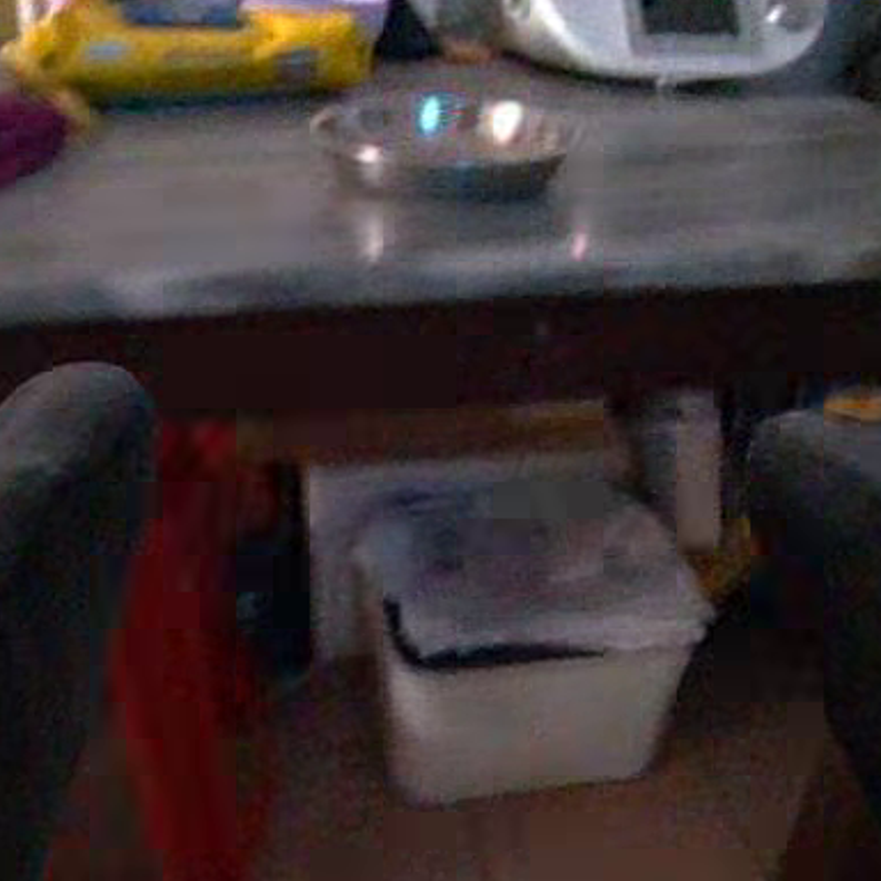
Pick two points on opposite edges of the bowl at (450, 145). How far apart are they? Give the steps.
True size ≈ 13.6 cm
Edge pixels: (314, 139), (568, 152)
Size in the image = sqrt((568 - 314)^2 + (152 - 139)^2) = 254 px
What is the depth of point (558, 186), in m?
0.52
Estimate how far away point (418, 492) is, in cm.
101.8
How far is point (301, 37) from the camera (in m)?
0.69
